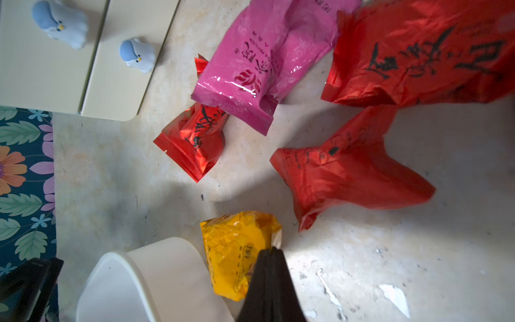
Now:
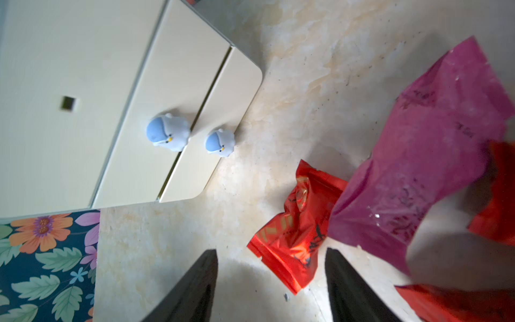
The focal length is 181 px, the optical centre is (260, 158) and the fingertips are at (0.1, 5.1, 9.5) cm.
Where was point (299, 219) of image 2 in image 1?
[195, 110]
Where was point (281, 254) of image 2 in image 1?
[178, 142]
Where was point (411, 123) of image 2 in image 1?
out of view
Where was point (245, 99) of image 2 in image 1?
[165, 10]
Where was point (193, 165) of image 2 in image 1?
[113, 79]
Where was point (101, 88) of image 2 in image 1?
out of view
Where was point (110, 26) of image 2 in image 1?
out of view
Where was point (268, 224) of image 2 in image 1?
[173, 120]
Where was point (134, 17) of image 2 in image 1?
out of view
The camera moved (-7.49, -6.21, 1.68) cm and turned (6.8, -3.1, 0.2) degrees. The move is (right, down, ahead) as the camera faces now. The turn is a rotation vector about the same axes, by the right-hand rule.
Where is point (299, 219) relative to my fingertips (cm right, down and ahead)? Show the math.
Match in image 1: (195, 110)
Lens distortion: small
Corrected for the turn = (195, 110) rotated by (-6.8, 3.1, -0.2) degrees = (207, 133)
Disparity in x = 207 − 299 = -92 px
Pixels from centre = 207 − 260 = -53 px
Depth = (focal length × move right − pixels from centre × move ahead) ÷ disparity = (181 × (-7.49) − (-53) × 1.68) ÷ (-92) = (-1355.69 − (-89.04)) ÷ (-92) = -1266.65 ÷ (-92) = 13.8 cm
Right of the camera ≈ 3.0 cm
Down from the camera ≈ 4.4 cm
From the fingertips = (right, down, depth) − fingertips = (3.0, 4.4, 13.8) − (0.1, 5.1, 9.5) = (2.9, -0.7, 4.3) cm
If I closed now, would that point be between the fingertips? no
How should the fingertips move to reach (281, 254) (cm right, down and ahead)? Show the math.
Match in image 1: (178, 142)
Lens distortion: small
Corrected for the turn = (178, 142) rotated by (-6.8, 3.1, -0.2) degrees = (190, 164)
Disparity in x = 190 − 281 = -91 px
Pixels from centre = 190 − 260 = -70 px
Depth = (focal length × move right − pixels from centre × move ahead) ÷ disparity = (181 × (-7.49) − (-70) × 1.68) ÷ (-91) = (-1355.69 − (-117.6)) ÷ (-91) = -1238.09 ÷ (-91) = 13.6 cm
Right of the camera ≈ 1.6 cm
Down from the camera ≈ 6.7 cm
From the fingertips = (right, down, depth) − fingertips = (1.6, 6.7, 13.6) − (0.1, 5.1, 9.5) = (1.5, 1.6, 4.1) cm
If I closed now, would that point be between the fingertips? no
